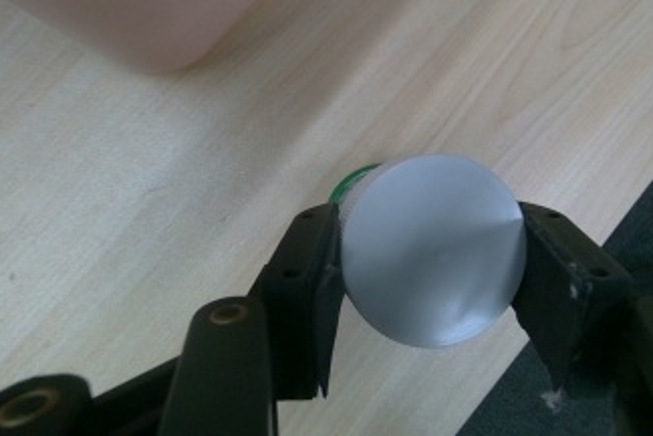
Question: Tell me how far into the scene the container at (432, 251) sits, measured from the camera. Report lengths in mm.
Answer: roughly 86 mm

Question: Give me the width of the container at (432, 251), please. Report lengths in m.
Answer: roughly 0.038 m

